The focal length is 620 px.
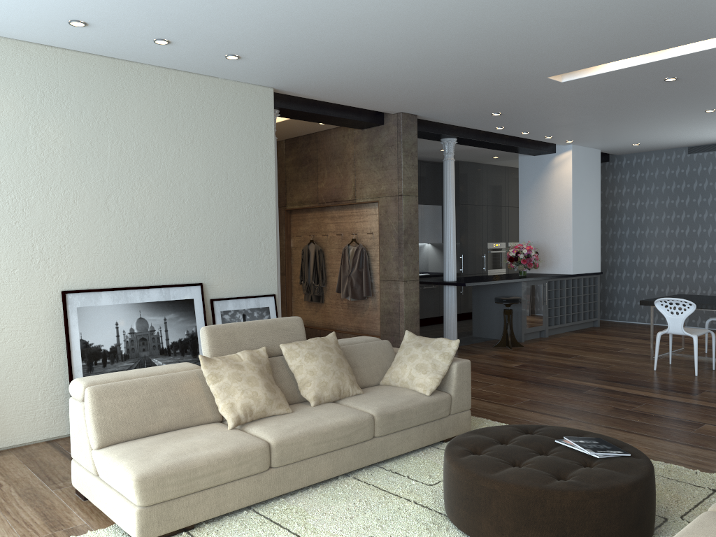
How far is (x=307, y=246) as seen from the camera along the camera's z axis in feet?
28.6

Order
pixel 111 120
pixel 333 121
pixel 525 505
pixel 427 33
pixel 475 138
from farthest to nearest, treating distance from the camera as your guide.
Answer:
pixel 475 138, pixel 333 121, pixel 111 120, pixel 427 33, pixel 525 505

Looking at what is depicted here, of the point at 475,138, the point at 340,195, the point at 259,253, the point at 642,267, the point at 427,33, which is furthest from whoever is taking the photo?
the point at 642,267

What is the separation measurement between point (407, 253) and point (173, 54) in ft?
11.5

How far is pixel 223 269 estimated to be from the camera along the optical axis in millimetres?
5707

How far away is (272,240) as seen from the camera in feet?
19.9

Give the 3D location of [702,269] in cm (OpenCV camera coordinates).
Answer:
(563, 2, 1014)

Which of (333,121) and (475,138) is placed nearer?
(333,121)

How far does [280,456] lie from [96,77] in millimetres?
3376

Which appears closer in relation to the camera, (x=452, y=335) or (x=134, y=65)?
(x=134, y=65)

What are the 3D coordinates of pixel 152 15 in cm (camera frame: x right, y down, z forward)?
(-137, -168, 411)

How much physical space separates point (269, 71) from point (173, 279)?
6.59 ft

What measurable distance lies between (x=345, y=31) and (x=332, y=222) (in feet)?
13.4

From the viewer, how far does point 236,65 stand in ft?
17.3

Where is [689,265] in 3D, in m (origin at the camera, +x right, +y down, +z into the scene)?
(5.50, -0.05, 10.28)

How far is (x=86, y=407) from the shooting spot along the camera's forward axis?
135 inches

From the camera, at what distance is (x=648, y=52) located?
16.7ft

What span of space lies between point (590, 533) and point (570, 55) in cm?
386

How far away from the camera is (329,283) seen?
849cm

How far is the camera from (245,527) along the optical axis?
3.17m

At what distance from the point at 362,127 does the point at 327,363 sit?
4.11 meters

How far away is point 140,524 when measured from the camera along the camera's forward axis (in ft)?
9.72

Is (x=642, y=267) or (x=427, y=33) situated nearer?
(x=427, y=33)
